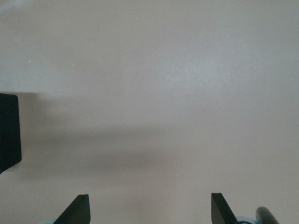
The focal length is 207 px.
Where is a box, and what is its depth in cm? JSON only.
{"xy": [5, 131], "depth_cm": 58.7}
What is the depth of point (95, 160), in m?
0.669
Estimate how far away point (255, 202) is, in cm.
67.2
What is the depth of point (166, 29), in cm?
61.4
